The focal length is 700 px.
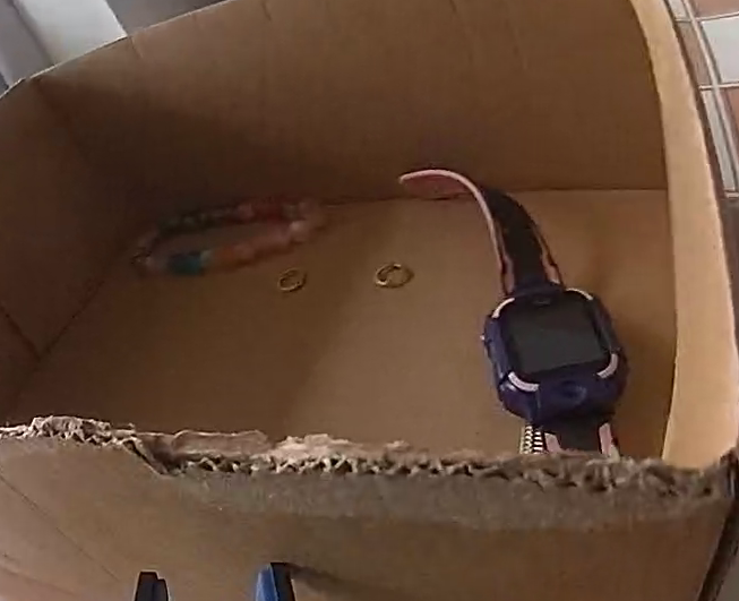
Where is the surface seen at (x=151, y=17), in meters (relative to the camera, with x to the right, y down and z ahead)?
(-0.502, -0.728, 1.588)

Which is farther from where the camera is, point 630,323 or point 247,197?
point 247,197

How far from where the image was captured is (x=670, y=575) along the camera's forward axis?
0.079 meters

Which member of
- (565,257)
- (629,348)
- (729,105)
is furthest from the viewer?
(729,105)

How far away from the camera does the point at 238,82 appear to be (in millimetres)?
303

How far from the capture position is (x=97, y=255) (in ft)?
1.181

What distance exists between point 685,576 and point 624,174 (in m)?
0.224

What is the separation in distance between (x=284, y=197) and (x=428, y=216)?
79mm

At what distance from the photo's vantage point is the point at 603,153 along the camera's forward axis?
0.894 feet

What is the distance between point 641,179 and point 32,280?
286mm

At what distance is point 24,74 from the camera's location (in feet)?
5.153

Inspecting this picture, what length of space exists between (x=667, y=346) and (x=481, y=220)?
101 millimetres

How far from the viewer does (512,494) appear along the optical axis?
76mm

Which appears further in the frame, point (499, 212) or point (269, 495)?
point (499, 212)

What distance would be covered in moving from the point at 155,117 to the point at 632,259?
0.749 ft

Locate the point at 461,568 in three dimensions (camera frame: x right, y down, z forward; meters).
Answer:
(0.014, 0.036, 0.091)

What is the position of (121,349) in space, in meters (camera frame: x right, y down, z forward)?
(-0.113, 0.021, 0.304)

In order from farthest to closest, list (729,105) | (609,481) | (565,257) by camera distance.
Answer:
(729,105) > (565,257) > (609,481)

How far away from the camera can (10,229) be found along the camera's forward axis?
1.004ft

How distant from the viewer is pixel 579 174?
0.927 ft

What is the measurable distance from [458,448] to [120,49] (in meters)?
0.239

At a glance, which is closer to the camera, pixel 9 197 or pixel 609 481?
pixel 609 481

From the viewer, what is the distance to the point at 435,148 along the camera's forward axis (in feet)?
0.983
